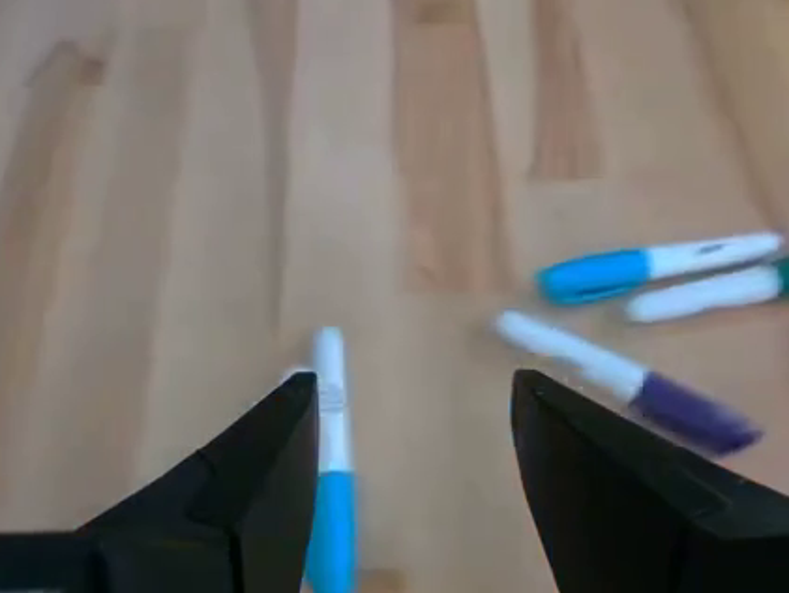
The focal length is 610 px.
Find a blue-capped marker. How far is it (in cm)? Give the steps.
Pixel: (587, 278)
Endpoints: (540, 290), (776, 234)
Size in the image = sqrt((776 - 540)^2 + (290 - 234)^2) = 243 px
Actual size ≈ 8.8 cm
Distance = focal length * actual size / size in the image = 610 * 8.8 / 243 = 22.1 cm
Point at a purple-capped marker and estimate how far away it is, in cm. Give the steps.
Pixel: (662, 400)
Endpoints: (501, 317), (746, 445)
Size in the image = sqrt((746 - 501)^2 + (445 - 317)^2) = 276 px
Actual size ≈ 8.5 cm
Distance = focal length * actual size / size in the image = 610 * 8.5 / 276 = 18.8 cm
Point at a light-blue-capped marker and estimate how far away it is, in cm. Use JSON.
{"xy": [332, 532], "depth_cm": 18.1}
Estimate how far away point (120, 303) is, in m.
0.230
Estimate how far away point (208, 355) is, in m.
0.219
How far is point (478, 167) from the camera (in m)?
0.248
